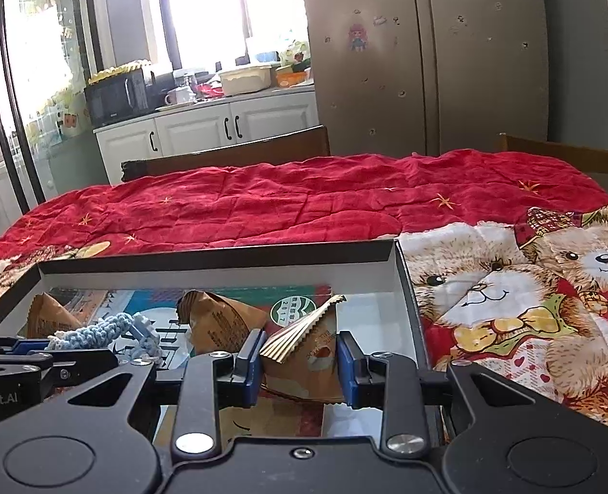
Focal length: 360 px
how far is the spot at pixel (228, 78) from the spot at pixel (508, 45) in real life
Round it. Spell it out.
one hundred thirty centimetres
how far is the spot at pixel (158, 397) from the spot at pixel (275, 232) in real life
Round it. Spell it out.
twenty-seven centimetres
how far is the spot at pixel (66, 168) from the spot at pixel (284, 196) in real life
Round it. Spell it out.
one hundred ninety-nine centimetres
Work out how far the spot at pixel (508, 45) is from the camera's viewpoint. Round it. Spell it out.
ninety-nine centimetres
